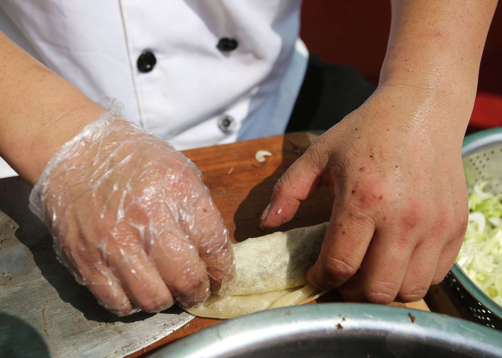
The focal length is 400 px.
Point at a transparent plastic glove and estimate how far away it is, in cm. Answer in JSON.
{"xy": [133, 220], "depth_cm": 22.3}
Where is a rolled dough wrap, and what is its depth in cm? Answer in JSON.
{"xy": [269, 274], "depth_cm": 29.4}
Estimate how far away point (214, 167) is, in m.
0.374
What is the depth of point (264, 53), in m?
0.397
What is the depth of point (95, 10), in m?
0.323
